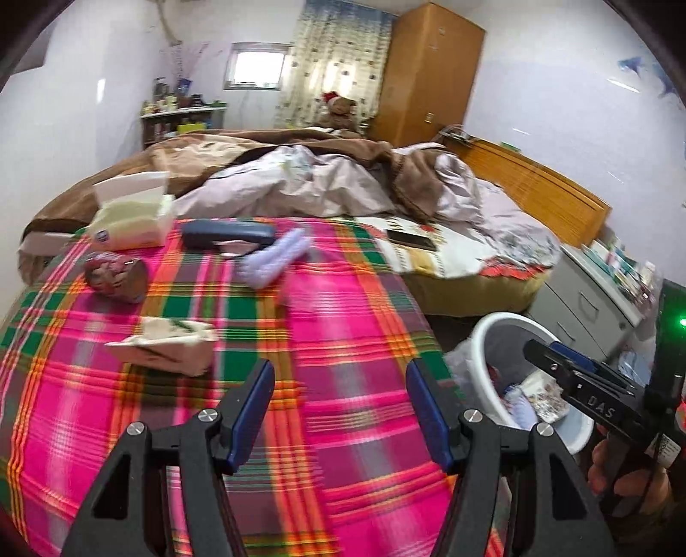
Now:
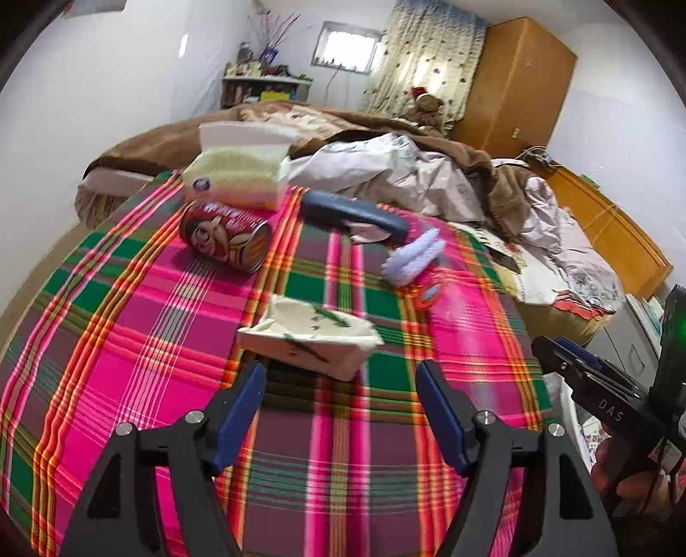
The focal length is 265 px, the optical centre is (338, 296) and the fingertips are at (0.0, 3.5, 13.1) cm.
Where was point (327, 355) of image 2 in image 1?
[173, 356]
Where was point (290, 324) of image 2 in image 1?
[152, 337]
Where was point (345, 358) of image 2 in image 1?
[183, 357]
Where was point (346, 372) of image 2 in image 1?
[192, 369]
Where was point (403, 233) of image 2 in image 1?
[270, 240]
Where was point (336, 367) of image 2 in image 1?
[183, 365]
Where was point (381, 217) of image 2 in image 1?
[249, 231]
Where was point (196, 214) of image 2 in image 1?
[90, 264]
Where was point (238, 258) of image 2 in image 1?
[122, 293]
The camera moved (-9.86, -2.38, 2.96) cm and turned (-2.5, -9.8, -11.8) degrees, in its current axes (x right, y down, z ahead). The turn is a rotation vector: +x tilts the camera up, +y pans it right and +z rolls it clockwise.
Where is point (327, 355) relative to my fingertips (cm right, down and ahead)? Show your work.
Match in image 1: (173, 356)
Lens distortion: too large to triangulate
Estimated depth ≈ 16.8 cm
Right of the camera = (x − centre x) × depth / focal length = (327 − 338) × 16.8 / 265 = -0.7 cm
Down from the camera = (y − centre y) × depth / focal length = (355 − 296) × 16.8 / 265 = 3.7 cm
From the fingertips = (right, down, depth) − fingertips = (-0.7, 3.7, 16.8) − (0.0, 3.5, 13.1) = (-0.7, 0.2, 3.7) cm
If I closed now, would that point be between the fingertips? no
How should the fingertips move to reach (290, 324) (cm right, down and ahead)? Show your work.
Match in image 1: (152, 337)
Lens distortion: too large to triangulate
Estimated depth ≈ 18.6 cm
Right of the camera = (x − centre x) × depth / focal length = (290 − 338) × 18.6 / 265 = -3.4 cm
Down from the camera = (y − centre y) × depth / focal length = (324 − 296) × 18.6 / 265 = 2.0 cm
From the fingertips = (right, down, depth) − fingertips = (-3.4, 2.0, 18.6) − (0.0, 3.5, 13.1) = (-3.4, -1.5, 5.5) cm
If I closed now, would that point be between the fingertips? no
